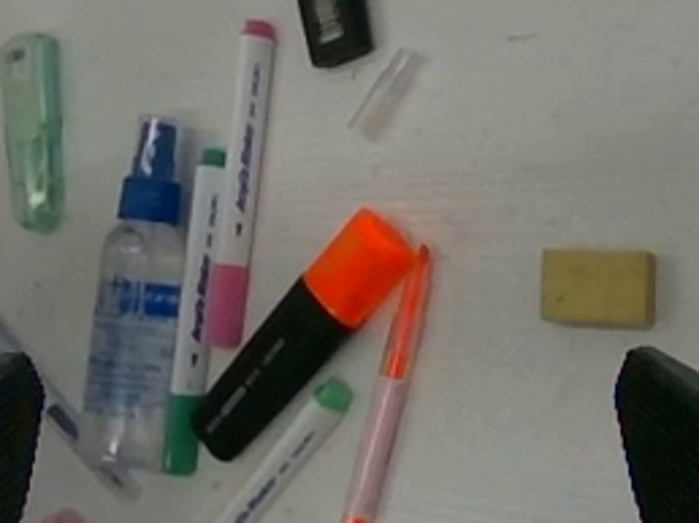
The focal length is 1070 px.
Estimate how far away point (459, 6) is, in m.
0.36
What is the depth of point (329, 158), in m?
0.38
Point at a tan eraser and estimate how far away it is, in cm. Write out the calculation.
Position in the image: (597, 285)
Endpoints: (540, 286), (653, 290)
Apparent size = √((653 - 540)² + (290 - 286)²) = 113 px
Real size ≈ 3.4 cm
Depth = focal length × real size / apparent size = 1070 × 3.4 / 113 = 32.2 cm
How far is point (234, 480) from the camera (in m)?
0.39
